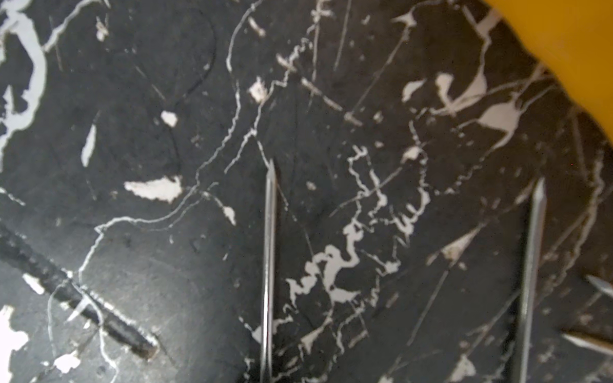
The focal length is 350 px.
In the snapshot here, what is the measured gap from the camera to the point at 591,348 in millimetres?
101

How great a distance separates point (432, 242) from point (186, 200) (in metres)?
0.068

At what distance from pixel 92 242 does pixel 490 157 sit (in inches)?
4.31

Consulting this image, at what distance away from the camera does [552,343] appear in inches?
4.03

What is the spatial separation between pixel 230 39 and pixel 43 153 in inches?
2.29

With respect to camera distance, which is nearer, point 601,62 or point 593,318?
point 601,62

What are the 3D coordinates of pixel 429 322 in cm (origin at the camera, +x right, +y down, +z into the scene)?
(3.3, 3.4, 9.9)

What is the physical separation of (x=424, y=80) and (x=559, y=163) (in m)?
0.041

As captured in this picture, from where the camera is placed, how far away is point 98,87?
0.088m

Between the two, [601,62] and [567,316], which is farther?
[567,316]

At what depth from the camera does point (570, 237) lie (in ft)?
0.331

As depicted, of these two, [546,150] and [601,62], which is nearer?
[601,62]

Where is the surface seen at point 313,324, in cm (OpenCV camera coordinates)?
(0.1, 3.5, 9.6)

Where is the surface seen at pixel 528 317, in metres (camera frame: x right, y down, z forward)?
(0.059, 0.032, 0.099)

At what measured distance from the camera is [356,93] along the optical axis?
0.095 meters

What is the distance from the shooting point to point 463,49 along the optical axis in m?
0.096

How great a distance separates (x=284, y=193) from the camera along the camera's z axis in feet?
0.307

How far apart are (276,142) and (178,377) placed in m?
0.068

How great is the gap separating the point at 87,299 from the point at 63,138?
0.042 meters

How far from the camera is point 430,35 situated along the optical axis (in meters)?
0.095

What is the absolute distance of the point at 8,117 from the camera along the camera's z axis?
0.281 feet
